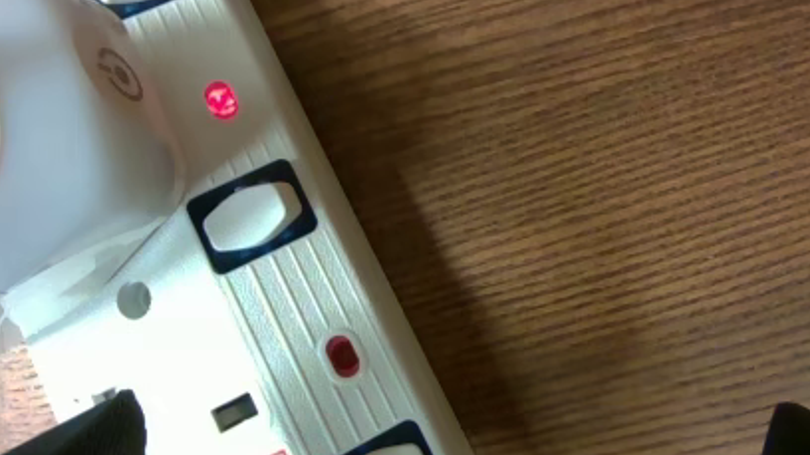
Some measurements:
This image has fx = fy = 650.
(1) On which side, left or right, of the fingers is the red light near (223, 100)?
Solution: Hmm, left.
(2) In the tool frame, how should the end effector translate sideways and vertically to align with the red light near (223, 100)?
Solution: Move the gripper 1.7 in to the left and 1.5 in up.
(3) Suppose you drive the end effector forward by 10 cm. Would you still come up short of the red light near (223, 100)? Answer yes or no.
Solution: No
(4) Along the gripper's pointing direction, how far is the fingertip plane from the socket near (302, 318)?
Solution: Something like 1.0 in.
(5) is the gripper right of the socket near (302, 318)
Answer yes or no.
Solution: Yes
